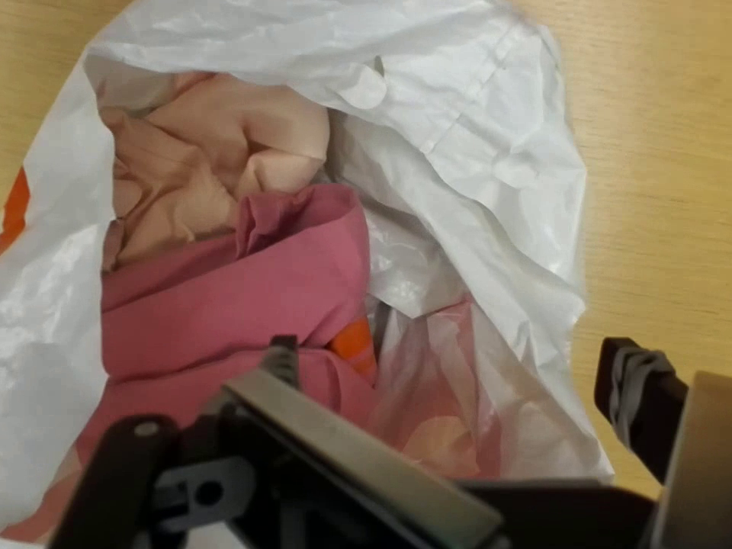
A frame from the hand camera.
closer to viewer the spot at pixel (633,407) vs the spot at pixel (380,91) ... The spot at pixel (633,407).
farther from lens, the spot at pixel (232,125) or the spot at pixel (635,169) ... The spot at pixel (635,169).
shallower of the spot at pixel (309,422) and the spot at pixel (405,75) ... The spot at pixel (309,422).
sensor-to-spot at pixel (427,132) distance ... 9.0 inches.
